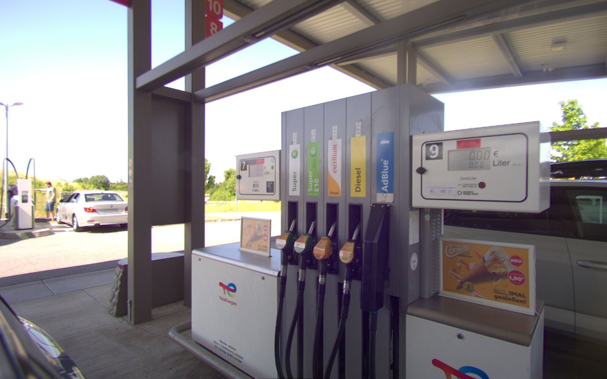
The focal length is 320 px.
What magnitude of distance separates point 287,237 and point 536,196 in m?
9.01

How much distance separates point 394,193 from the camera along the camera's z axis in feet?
4.86

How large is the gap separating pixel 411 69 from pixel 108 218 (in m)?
12.4

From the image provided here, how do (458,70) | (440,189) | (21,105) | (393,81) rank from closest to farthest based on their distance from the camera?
(440,189)
(458,70)
(393,81)
(21,105)

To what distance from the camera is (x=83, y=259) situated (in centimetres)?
695

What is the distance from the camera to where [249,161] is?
240 cm

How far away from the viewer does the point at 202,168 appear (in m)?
4.08

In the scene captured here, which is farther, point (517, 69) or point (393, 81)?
point (393, 81)

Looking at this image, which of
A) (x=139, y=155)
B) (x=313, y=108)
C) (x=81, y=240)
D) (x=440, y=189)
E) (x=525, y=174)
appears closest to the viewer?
(x=525, y=174)

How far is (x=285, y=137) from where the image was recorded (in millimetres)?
1959

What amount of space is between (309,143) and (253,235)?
368 inches

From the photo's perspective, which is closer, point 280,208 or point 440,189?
point 440,189

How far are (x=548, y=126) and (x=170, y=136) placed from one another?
3.81 m

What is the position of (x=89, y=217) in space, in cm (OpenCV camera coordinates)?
(-748, 101, 1128)

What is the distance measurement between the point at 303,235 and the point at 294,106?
873cm

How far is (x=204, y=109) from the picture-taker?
4.14m

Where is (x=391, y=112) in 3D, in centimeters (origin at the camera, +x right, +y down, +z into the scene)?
(47, -37, 160)

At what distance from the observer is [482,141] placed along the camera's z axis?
123cm

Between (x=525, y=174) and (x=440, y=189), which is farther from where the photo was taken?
(x=440, y=189)

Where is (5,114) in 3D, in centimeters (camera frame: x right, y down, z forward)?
(-1302, -319, 1399)

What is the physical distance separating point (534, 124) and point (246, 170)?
71.4 inches

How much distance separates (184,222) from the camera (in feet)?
13.4

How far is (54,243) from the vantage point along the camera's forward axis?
919 centimetres
